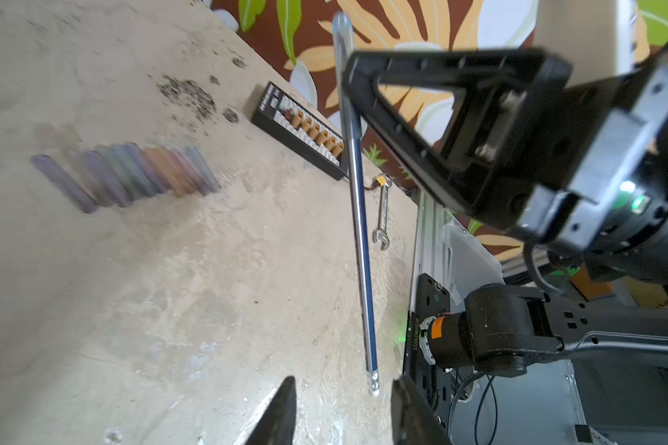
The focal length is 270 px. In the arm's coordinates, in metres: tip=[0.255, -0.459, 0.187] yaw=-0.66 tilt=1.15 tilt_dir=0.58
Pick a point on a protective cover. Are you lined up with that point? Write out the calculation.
Protective cover: pixel (128, 175)
Where the gripper would land if lowered straight down: (215, 411)
Offset right in the picture ≈ -0.114 m
Offset up in the picture ≈ 0.160 m
Picture right, in the arm's axes = (cos(yaw), sin(yaw)) = (cos(-0.66), sin(-0.66)) = (0.790, -0.613)
Picture up, in the arm's axes = (-sin(yaw), cos(yaw)) = (0.613, 0.790)
Move = offset right * picture right + offset up * picture up = -0.114 * (0.790, -0.613) + 0.160 * (0.613, 0.790) = (0.008, 0.196) m
Target = tip + move = (0.255, -0.459) + (0.008, 0.196) = (0.263, -0.263) m
Length of the move = sqrt(0.008^2 + 0.196^2) = 0.196 m
Lined up (within 0.02 m)? 0.196 >= 0.02, so no
